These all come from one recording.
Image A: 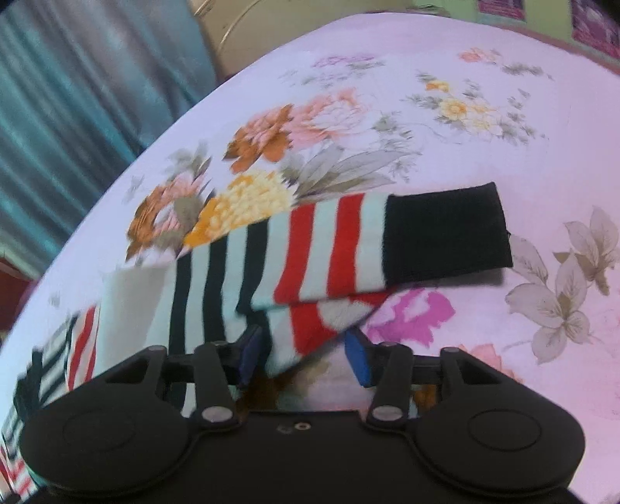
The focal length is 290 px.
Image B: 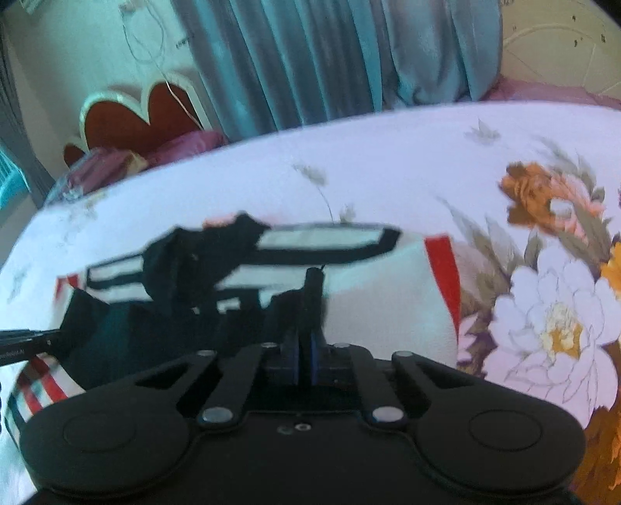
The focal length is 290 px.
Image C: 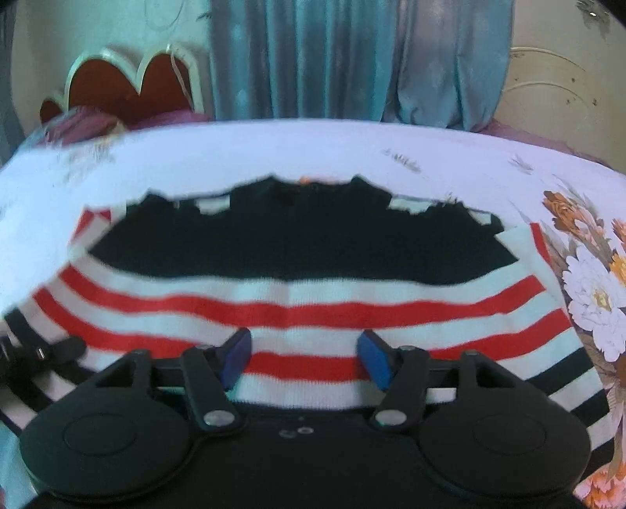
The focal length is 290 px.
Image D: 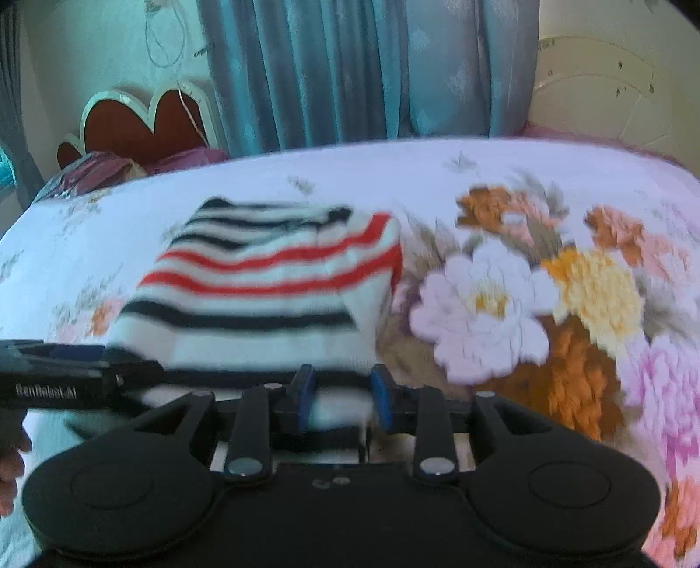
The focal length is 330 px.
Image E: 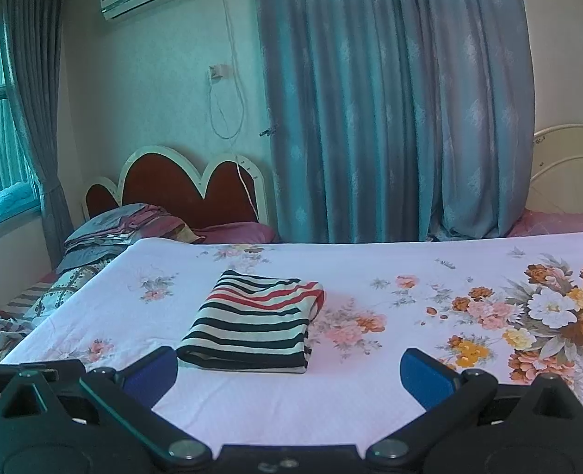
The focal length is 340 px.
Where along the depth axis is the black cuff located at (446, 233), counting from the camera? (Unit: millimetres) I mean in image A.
155 millimeters
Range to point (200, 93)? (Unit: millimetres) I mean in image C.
1318 millimeters
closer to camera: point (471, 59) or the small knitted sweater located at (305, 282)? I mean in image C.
the small knitted sweater located at (305, 282)
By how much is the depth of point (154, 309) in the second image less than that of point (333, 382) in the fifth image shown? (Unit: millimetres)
235 millimeters
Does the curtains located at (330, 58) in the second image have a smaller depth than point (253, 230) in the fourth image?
no
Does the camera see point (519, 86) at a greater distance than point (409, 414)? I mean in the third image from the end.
yes
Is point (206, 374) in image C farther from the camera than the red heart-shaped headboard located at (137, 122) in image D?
no
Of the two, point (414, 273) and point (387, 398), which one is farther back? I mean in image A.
point (414, 273)
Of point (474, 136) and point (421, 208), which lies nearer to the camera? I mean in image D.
point (421, 208)
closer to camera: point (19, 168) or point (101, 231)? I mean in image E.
point (101, 231)
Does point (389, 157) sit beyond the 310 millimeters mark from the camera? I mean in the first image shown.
no
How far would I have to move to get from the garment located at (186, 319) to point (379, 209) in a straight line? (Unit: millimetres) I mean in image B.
202 millimeters
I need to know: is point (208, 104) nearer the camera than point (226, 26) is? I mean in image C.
no
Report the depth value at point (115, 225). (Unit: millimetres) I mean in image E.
1701 millimeters
